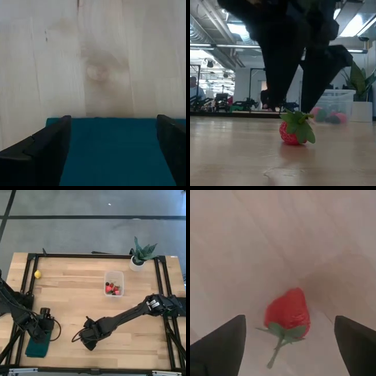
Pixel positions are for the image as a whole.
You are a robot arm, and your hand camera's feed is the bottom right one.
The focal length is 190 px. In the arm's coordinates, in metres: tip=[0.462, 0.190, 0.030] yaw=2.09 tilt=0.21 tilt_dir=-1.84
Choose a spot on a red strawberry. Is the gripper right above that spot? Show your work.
Red strawberry: pixel (288, 314)
Spot straight below the gripper: (295, 322)
Error right in the picture ≈ -0.005 m
Error up in the picture ≈ 0.004 m
Picture right, in the arm's axes = (cos(yaw), sin(yaw)) = (cos(2.09), sin(2.09)) = (-0.496, 0.868)
Picture up, in the arm's axes = (-sin(yaw), cos(yaw)) = (-0.868, -0.496)
Move = error right · picture right + error up · picture up = -0.005 · (-0.496, 0.868) + 0.004 · (-0.868, -0.496) = (-0.001, -0.006) m
Goal = tip + move = (0.462, 0.190) + (-0.001, -0.006) = (0.461, 0.184) m
Length of the move = √((-0.001)² + (-0.006)²) = 0.006 m
Lined up (within 0.02 m)? 0.006 < 0.02, so yes
